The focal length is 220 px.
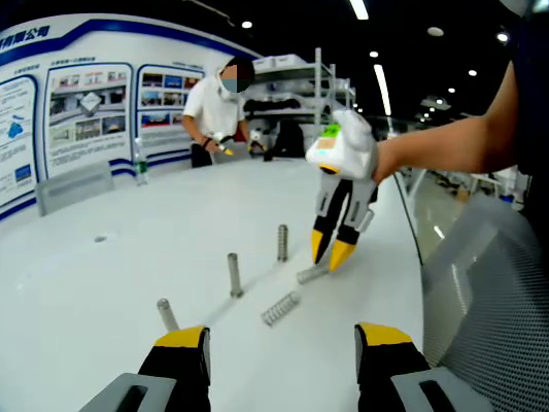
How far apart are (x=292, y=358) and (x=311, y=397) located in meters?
0.044

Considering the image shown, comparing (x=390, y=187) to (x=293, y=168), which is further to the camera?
(x=293, y=168)

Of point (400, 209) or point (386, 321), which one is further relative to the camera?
point (400, 209)

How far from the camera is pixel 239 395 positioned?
12.5 cm

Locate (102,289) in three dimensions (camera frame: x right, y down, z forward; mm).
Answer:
(-251, 113, 226)

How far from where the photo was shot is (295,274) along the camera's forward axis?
294mm

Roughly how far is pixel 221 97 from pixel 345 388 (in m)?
1.555

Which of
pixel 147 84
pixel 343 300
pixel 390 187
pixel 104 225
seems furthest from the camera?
pixel 147 84

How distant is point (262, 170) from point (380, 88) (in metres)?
4.904

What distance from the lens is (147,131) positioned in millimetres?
1893

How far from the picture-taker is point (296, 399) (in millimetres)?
123

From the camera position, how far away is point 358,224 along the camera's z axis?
0.256 meters

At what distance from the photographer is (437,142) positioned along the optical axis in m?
0.253

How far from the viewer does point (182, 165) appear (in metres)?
2.362

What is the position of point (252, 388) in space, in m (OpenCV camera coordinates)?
(-0.019, 0.149, 0.132)

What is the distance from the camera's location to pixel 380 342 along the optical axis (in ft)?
0.246

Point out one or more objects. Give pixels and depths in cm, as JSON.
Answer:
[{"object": "person", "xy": [212, 112], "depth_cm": 134.1}]

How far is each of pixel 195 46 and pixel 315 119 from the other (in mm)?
1749
